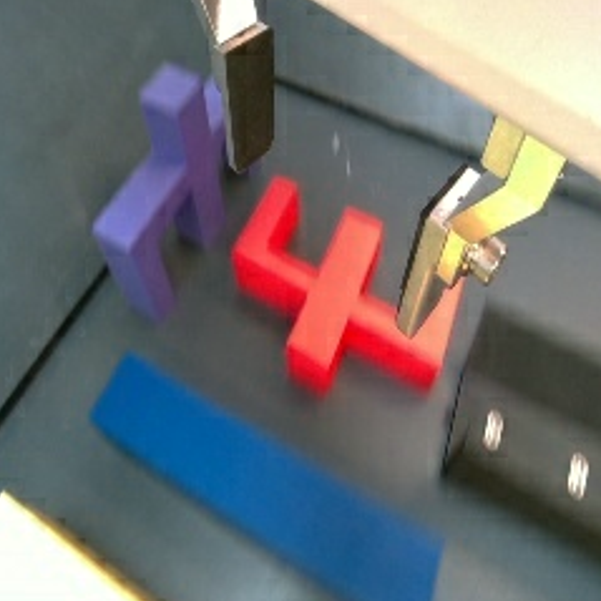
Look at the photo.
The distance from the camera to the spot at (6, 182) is 26.9 centimeters.
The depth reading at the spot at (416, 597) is 18.6 centimeters.
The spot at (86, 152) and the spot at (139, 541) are 22.2 centimeters apart.
